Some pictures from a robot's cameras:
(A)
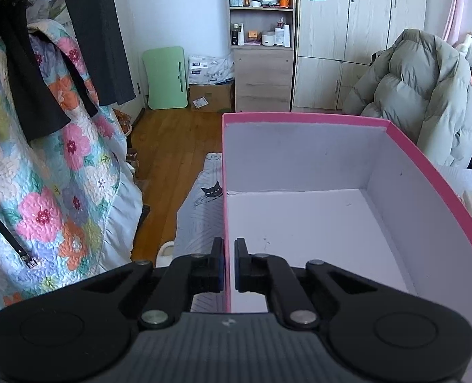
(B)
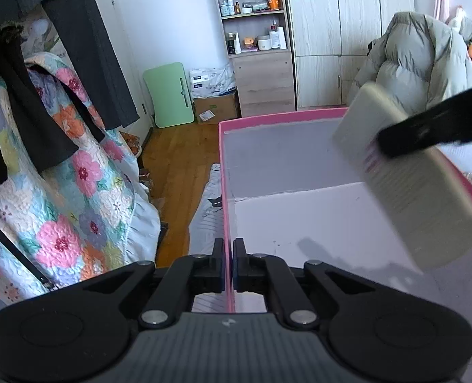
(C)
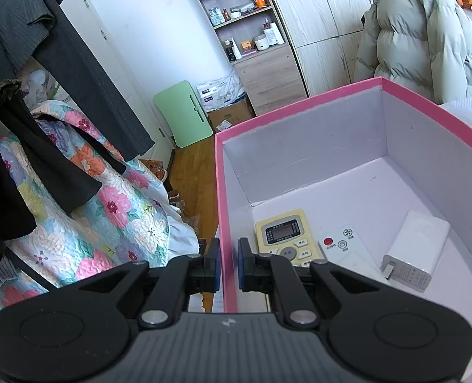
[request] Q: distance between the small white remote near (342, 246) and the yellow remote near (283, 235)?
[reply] 0.061 meters.
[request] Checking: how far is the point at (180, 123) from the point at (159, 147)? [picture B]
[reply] 0.395 meters.
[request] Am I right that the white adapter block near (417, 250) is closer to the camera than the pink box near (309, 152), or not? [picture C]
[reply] Yes.
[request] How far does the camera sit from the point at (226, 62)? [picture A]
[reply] 1.833 meters.
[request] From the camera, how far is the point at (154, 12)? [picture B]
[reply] 1.652 meters.
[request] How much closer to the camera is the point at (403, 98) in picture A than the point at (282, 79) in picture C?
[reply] 0.969 meters.
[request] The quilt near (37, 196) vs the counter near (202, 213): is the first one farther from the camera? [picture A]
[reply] Yes.
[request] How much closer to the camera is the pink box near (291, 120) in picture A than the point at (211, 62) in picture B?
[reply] 1.706 meters.
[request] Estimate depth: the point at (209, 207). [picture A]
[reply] 0.315 meters.
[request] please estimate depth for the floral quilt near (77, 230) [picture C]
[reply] 0.594 meters.
